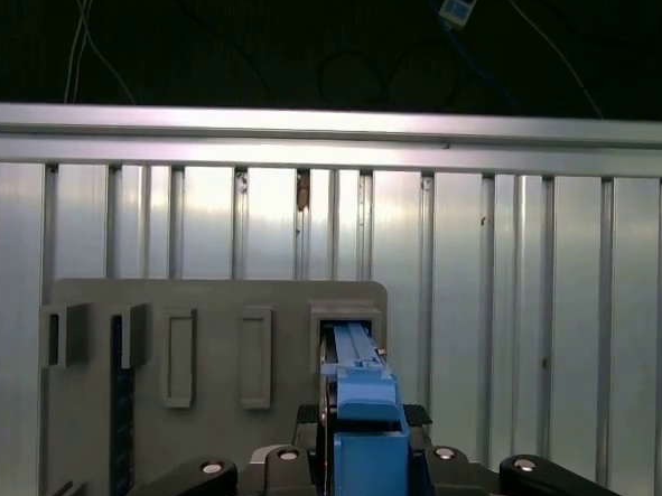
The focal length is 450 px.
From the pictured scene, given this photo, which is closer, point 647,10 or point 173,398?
point 173,398

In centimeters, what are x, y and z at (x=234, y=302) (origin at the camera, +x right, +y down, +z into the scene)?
(-5.9, 3.4, 27.2)

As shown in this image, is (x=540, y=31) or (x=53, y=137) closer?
(x=53, y=137)

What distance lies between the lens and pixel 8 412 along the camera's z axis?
10.87 inches

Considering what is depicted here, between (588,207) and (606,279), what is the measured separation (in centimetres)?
4.9

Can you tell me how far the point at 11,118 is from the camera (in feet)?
0.91

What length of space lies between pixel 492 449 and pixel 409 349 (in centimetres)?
8.5

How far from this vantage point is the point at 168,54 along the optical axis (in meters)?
1.11

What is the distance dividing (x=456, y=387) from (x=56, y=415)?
25.2 cm

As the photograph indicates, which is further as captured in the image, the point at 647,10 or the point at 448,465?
the point at 647,10

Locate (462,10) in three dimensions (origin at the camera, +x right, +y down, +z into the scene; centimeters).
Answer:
(33.2, -60.1, 112.3)

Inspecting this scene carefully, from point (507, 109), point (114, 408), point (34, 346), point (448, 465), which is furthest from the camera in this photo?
point (507, 109)

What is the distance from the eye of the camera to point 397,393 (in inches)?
5.24

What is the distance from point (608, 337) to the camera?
0.29 metres

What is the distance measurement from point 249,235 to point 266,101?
905 millimetres

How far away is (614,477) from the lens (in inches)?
11.38

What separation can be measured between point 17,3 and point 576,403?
145.4 centimetres

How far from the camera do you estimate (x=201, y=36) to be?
43.79 inches

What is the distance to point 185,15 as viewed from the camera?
43.88 inches

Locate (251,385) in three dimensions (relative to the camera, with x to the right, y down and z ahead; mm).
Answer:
(-48, 83, 265)

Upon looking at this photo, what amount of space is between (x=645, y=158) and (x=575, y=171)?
1.93 inches

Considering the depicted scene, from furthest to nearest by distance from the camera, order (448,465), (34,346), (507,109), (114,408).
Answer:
(507,109)
(34,346)
(114,408)
(448,465)

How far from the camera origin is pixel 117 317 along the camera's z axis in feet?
0.82
